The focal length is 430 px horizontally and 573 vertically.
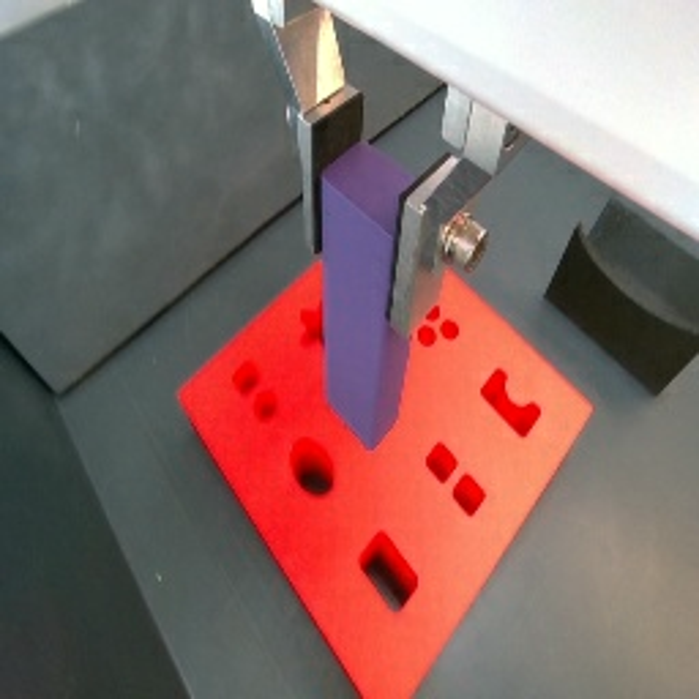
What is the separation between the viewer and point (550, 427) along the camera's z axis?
317 millimetres

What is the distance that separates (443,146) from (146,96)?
335 millimetres

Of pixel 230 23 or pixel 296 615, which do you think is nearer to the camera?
pixel 296 615

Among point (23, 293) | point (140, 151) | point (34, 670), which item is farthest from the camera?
point (140, 151)

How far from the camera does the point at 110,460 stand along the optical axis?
36.4cm

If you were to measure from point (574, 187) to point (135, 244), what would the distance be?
480mm

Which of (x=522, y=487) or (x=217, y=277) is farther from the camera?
(x=217, y=277)

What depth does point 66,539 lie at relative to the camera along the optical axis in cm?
28.6

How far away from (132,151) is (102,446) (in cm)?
20.4

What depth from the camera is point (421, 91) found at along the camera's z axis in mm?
549

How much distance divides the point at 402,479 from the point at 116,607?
0.207 m

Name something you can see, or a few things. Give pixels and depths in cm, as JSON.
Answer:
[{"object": "red block", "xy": [479, 536], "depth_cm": 28.5}]

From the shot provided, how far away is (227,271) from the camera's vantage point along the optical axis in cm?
44.8

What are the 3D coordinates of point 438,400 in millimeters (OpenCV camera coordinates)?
(74, 27, 327)

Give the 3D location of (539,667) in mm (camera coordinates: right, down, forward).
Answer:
(139, 166, 297)

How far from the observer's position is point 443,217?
4.40 inches

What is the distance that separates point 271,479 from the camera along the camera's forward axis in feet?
0.995

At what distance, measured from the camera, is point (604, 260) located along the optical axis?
1.463ft
